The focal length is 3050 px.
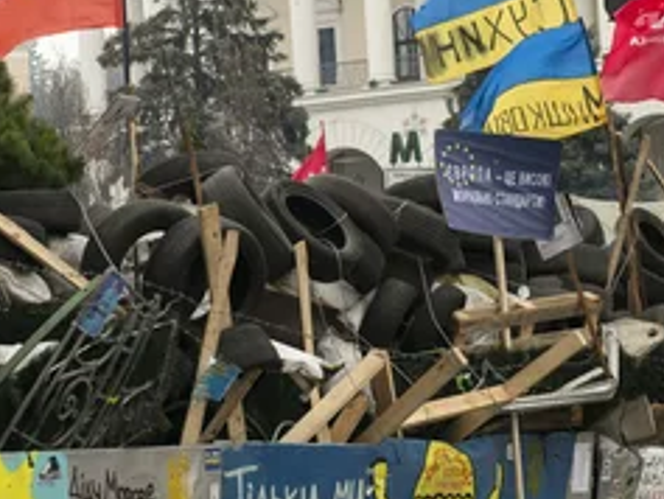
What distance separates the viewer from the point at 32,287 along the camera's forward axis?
16013mm

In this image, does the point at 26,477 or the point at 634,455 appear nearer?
the point at 26,477

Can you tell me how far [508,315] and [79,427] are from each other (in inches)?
165

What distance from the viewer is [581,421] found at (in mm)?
17804

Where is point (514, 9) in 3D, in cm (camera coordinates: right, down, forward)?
(119, -156, 1989)

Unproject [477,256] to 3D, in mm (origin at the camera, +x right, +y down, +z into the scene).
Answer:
(945, 46, 19779)

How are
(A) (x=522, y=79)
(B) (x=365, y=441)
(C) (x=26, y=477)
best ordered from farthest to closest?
(A) (x=522, y=79) > (B) (x=365, y=441) > (C) (x=26, y=477)

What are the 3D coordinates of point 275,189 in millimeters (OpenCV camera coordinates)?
(-341, -367, 18613)

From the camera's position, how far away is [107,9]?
16457mm

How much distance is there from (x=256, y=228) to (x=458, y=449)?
1.71 meters

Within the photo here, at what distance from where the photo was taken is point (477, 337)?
18.0 m

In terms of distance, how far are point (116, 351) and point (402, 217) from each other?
4748 millimetres

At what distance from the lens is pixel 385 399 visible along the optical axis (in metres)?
16.2

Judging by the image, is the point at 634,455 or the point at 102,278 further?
the point at 634,455

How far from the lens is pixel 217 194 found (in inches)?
688

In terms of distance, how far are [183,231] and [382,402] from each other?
4.65ft

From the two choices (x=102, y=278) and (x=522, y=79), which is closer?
(x=102, y=278)

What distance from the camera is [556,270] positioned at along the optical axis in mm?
20386

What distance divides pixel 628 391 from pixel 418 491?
2371mm

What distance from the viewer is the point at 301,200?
61.1ft

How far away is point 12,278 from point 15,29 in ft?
4.71

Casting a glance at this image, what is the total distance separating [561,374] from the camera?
1751 cm

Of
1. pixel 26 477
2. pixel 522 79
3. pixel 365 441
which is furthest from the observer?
pixel 522 79
